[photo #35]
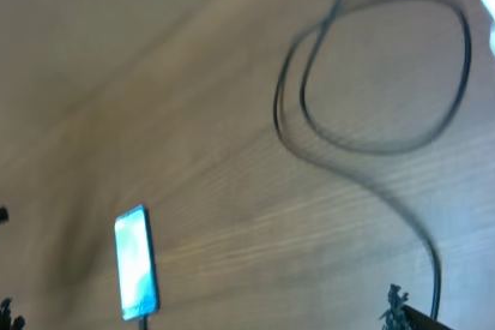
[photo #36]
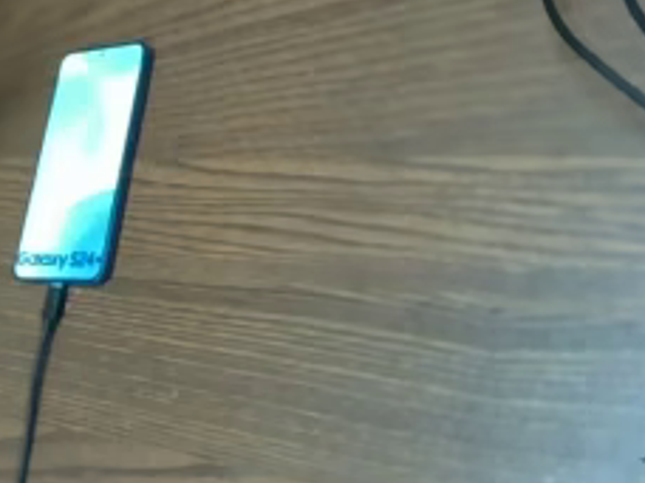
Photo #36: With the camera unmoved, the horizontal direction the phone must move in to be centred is right.
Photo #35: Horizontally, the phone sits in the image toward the left.
